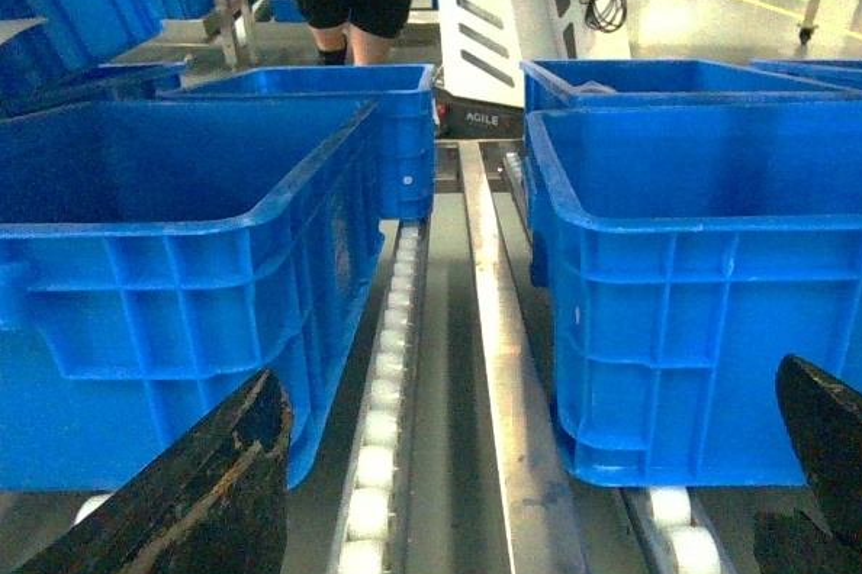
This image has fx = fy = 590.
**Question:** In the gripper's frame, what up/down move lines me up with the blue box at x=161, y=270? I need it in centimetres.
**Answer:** 7.4 cm down.

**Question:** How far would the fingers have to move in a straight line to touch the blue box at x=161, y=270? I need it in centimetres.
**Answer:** Around 23.0 cm.

